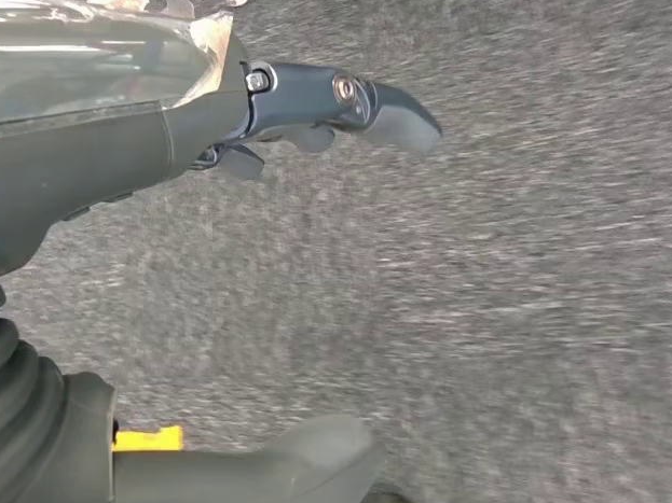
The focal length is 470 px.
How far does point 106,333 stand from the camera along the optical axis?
82.1cm

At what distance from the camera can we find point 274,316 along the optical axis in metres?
0.73

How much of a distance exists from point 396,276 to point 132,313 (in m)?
0.47

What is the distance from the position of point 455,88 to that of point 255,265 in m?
0.42

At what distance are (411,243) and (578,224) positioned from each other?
227mm

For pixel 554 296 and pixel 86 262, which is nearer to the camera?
pixel 554 296

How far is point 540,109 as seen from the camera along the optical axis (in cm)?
68.4

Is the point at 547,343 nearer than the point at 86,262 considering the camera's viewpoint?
Yes

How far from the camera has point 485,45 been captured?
0.73 metres

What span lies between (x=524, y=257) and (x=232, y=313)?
1.487ft

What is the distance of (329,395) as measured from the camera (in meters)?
0.68

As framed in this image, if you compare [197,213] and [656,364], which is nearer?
[656,364]

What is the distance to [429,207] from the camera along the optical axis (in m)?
0.70

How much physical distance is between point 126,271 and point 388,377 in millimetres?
509

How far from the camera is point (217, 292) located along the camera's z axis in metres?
0.77

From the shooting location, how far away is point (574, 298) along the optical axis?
0.61 meters

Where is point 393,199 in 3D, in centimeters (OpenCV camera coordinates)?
(8.7, -7.9, 71.8)

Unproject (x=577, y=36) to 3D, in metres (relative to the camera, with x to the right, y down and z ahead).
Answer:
(0.357, -0.319, 0.692)

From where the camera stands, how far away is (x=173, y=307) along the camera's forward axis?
791 millimetres

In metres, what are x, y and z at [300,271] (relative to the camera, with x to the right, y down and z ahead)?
(-0.057, 0.033, 0.736)

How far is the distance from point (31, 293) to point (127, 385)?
0.30 metres
